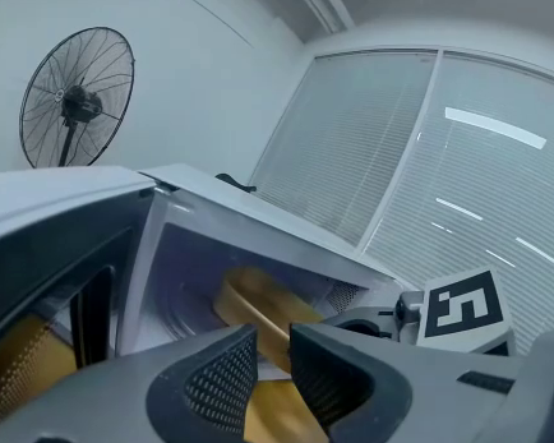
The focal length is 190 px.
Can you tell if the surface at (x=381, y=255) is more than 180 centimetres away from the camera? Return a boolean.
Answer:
false
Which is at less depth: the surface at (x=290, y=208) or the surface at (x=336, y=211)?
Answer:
the surface at (x=336, y=211)
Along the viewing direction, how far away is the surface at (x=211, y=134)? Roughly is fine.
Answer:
approx. 137 centimetres
